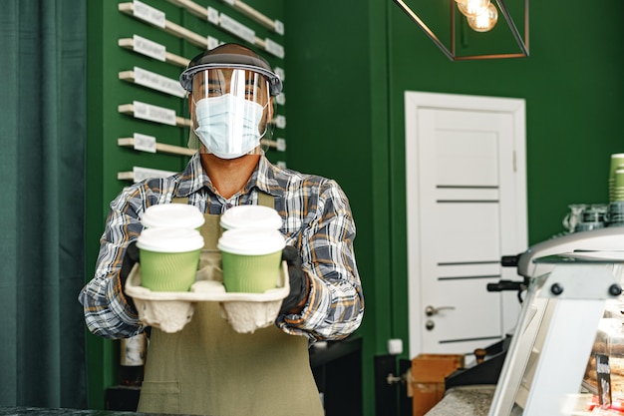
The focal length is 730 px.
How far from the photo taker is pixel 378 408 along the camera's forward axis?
4.12 metres

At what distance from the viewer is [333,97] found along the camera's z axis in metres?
4.33

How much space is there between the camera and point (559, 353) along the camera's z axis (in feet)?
4.37

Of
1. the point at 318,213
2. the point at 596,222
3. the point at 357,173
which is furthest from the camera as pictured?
the point at 357,173

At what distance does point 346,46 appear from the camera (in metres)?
4.29

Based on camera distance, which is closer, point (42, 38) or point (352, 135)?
point (42, 38)

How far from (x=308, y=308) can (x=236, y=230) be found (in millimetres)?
222

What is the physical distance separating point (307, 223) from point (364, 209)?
258 centimetres

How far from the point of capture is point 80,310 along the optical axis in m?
2.79

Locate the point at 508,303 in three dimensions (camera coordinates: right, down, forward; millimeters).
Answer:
(1221, 594, 4543)

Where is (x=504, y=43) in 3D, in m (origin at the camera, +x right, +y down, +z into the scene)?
(1.21, -1.03, 4.59)

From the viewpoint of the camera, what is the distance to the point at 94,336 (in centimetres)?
285

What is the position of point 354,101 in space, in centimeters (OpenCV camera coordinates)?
(25, -62, 426)

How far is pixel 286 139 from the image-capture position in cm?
446

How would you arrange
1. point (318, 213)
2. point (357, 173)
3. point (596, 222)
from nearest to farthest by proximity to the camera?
point (318, 213), point (596, 222), point (357, 173)

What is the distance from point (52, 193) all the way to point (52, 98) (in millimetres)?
346

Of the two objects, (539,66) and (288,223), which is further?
(539,66)

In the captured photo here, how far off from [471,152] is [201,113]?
318 cm

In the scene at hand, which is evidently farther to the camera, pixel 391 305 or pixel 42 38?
pixel 391 305

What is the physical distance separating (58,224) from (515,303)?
2.94 meters

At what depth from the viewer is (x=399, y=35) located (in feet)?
14.4

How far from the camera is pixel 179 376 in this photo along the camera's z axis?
1.66m

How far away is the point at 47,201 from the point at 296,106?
207cm
